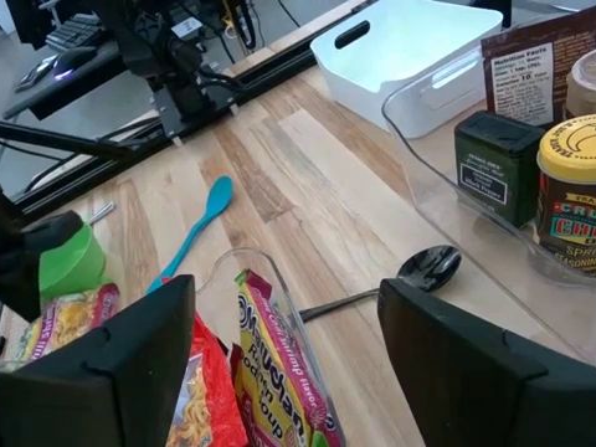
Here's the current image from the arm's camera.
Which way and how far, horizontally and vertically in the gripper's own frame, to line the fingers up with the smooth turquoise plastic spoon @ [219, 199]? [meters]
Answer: Left: 0.051 m, down: 0.095 m
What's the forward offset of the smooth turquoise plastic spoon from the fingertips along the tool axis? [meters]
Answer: About 0.396 m
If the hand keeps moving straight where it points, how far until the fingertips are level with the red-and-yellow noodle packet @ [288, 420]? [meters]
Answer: About 0.066 m
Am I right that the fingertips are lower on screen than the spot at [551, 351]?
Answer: No
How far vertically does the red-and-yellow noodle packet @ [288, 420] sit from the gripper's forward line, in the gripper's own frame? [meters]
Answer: Down: 0.115 m
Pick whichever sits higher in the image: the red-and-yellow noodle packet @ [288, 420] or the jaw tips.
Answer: The jaw tips
